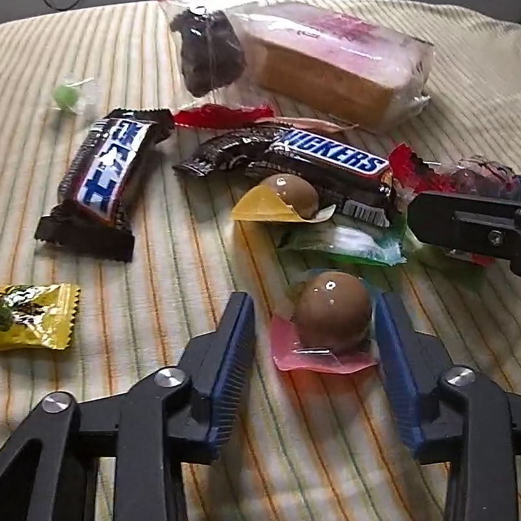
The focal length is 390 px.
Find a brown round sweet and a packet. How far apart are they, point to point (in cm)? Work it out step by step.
Brown round sweet: at (331, 317), depth ≈ 11.3 cm
Packet: at (9, 317), depth ≈ 9.3 cm
Offset across the image ≈ 10.3 cm
Depth offset = 11.3 − 9.3 = 2.0 cm
Straight-line distance = √(offset across the image² + depth offset²) = √(10.3² + 2.0²) = 10.5 cm
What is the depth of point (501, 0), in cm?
75.8
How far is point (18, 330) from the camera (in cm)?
9.3
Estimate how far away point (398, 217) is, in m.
0.16
